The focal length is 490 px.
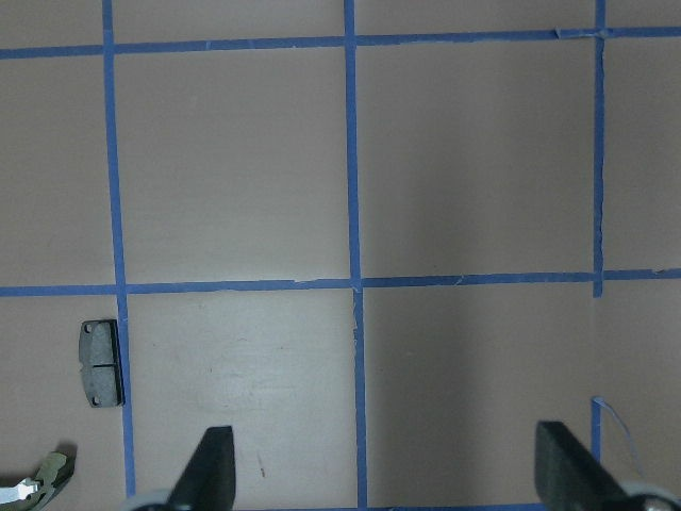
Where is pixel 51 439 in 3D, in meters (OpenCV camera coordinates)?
(-0.305, 0.190, 0.514)

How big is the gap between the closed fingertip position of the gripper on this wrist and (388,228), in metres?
0.35

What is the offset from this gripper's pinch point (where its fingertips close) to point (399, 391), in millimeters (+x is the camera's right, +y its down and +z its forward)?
(45, 80, 347)

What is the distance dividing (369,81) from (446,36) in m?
0.09

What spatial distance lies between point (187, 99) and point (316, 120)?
130 mm

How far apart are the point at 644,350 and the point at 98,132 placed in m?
0.59

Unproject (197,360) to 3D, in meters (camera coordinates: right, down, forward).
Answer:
(-0.150, 0.106, 0.508)

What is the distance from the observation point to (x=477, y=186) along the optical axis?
494mm

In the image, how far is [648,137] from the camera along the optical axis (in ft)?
1.60

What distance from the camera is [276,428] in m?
0.51

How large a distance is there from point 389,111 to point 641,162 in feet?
0.84

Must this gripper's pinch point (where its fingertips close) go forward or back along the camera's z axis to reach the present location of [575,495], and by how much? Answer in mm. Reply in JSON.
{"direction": "back", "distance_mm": 40}

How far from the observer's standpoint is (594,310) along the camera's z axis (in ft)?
1.64

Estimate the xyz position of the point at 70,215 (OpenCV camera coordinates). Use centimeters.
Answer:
(-27.7, -4.3, 50.1)

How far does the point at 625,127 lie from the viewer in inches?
19.23

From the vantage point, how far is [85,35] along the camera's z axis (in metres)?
0.49

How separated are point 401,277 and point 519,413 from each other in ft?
0.61

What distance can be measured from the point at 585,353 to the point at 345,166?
310 millimetres

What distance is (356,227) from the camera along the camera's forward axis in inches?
19.60

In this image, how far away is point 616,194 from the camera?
1.616 feet

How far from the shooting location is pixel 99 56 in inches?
19.31

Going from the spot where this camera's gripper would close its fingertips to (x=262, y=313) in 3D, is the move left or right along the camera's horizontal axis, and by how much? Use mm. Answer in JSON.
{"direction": "left", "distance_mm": 95}
